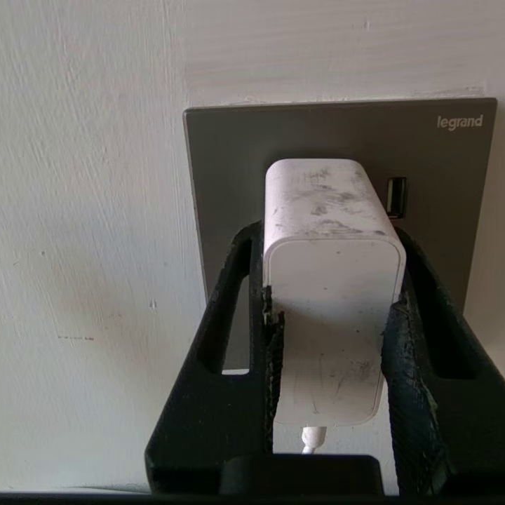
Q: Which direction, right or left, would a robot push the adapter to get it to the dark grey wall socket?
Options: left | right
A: left
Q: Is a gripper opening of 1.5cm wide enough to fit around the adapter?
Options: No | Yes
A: No
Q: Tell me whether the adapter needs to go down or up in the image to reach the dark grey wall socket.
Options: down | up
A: up
